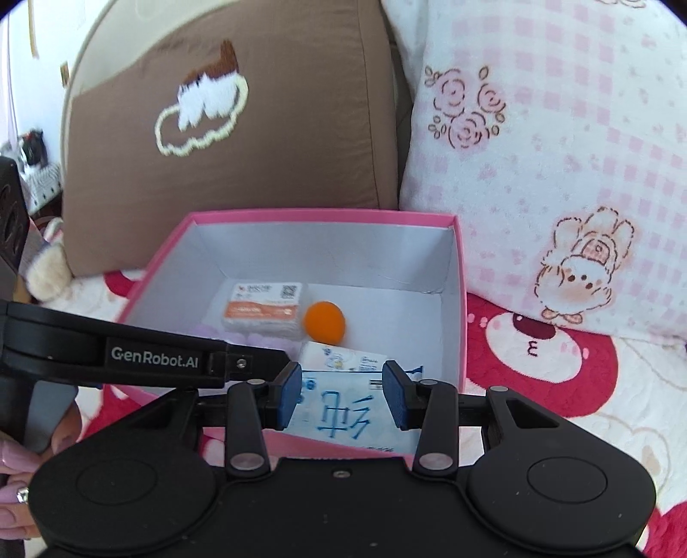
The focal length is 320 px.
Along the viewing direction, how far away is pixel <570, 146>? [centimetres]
about 19 cm
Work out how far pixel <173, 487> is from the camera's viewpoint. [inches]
about 2 in
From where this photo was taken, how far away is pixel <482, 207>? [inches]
about 10 in
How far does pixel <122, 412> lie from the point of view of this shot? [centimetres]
about 29 cm
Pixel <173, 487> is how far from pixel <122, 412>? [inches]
about 14 in
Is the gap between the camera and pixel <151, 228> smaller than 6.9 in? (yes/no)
no
